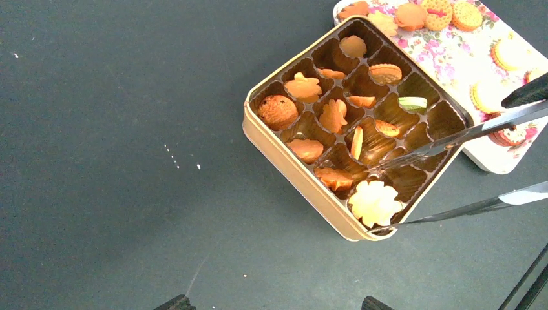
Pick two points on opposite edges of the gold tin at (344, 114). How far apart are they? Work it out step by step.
Actual size ≈ 18.1 cm
Opposite edges: (290, 60), (425, 194)
Size in pixels = √((425 − 290)² + (194 − 60)²) = 190 px
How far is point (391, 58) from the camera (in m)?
0.312
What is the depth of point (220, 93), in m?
0.317
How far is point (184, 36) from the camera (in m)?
0.332
